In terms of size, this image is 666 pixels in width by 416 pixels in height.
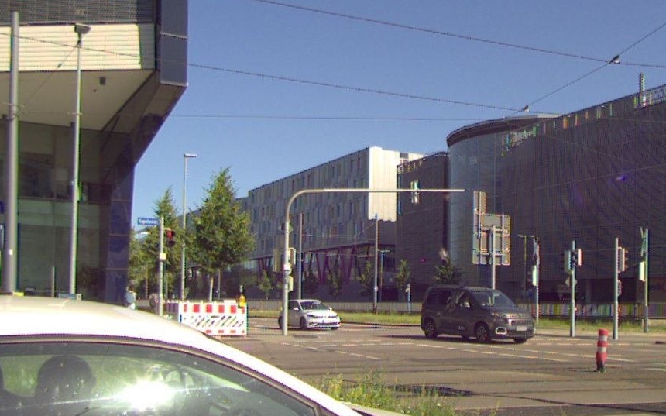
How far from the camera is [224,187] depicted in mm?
37139

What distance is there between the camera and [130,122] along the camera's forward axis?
28.2 m

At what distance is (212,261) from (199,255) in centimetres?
113

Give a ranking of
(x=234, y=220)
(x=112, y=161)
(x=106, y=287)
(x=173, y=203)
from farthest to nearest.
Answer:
(x=173, y=203)
(x=234, y=220)
(x=106, y=287)
(x=112, y=161)

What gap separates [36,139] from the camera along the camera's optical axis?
33.7m

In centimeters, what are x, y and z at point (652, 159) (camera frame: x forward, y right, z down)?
(7877, 3309, -467)

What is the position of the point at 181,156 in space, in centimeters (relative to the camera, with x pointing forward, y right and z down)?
(4127, -802, -255)

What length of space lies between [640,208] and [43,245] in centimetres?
6225

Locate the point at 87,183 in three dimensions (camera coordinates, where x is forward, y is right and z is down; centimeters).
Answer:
(3793, -1192, -103)

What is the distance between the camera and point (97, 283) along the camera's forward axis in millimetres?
33907

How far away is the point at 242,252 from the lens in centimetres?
3597

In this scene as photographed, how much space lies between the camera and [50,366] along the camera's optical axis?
2.44m

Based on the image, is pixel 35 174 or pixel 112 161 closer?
pixel 112 161

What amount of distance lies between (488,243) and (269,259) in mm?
11235

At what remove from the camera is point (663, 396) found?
1016cm

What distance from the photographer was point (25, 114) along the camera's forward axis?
32.9 metres

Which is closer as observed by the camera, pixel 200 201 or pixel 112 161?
pixel 112 161

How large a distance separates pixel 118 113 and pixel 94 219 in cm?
496

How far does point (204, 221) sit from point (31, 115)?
27.7 feet

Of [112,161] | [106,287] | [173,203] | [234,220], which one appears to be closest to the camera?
[112,161]

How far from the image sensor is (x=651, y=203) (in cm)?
7857

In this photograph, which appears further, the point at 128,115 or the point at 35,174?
the point at 35,174

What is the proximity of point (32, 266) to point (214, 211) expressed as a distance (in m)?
9.26
